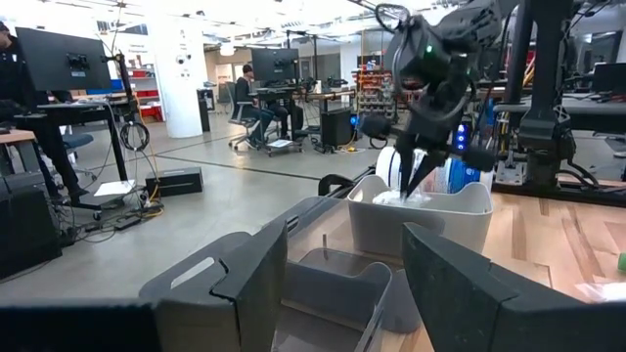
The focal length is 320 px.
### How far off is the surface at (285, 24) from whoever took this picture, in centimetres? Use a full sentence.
The depth of the surface at (285, 24) is 441.1 cm.

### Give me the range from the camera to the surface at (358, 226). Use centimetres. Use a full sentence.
From the viewpoint of this photo, the surface at (358, 226) is 38.5 cm away.

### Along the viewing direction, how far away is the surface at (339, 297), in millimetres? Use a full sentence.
Along the camera's viewing axis, the surface at (339, 297) is 287 mm out.

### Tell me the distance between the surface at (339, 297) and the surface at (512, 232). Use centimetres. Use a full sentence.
Measured point to point, the surface at (339, 297) and the surface at (512, 232) are 24.1 cm apart.

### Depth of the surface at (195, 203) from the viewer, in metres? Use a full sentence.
The estimated depth of the surface at (195, 203) from the camera is 2.369 m.

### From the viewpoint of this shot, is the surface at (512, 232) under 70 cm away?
Yep.

